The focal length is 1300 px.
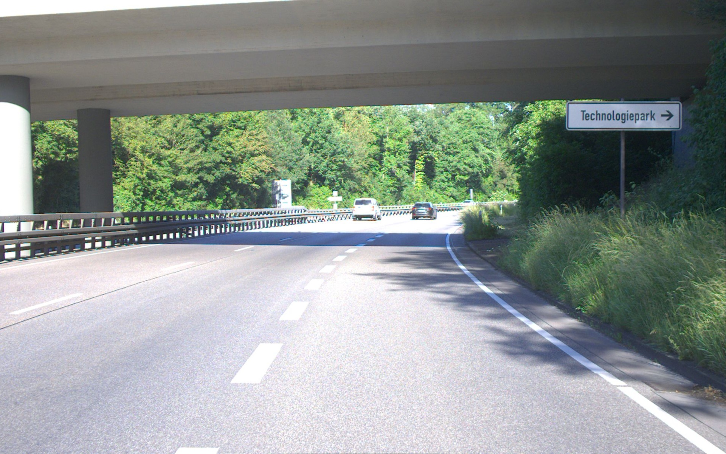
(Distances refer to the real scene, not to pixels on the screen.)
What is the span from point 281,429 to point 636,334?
6.84 meters

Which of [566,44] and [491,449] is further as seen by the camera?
[566,44]

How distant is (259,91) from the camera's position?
43.9m

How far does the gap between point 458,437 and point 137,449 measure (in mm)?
2116

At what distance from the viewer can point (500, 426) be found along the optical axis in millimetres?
9116

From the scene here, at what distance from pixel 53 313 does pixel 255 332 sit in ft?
11.8

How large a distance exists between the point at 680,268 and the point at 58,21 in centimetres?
2305

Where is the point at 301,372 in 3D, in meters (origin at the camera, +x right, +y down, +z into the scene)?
(-0.53, 1.36, 11.81)

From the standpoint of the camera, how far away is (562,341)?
14574mm

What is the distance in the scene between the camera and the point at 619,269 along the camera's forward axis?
16.5 metres

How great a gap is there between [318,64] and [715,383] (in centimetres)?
2622

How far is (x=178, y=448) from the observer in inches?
321

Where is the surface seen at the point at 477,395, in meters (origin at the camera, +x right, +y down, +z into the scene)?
(0.95, 1.40, 10.56)

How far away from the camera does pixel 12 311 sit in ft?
58.3

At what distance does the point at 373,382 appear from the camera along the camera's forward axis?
36.9 feet

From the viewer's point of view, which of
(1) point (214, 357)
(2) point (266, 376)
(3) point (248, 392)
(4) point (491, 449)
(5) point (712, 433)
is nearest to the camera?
(4) point (491, 449)

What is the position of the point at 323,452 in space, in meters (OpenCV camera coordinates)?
(-0.23, 1.42, 8.03)

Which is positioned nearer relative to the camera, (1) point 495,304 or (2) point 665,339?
(2) point 665,339

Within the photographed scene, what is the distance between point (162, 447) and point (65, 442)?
2.29ft

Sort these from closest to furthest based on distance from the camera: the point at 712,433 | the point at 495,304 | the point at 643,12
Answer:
1. the point at 712,433
2. the point at 495,304
3. the point at 643,12

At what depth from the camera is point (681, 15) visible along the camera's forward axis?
32608mm

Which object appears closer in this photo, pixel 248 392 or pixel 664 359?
pixel 248 392

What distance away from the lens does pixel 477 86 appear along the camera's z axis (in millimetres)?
43492
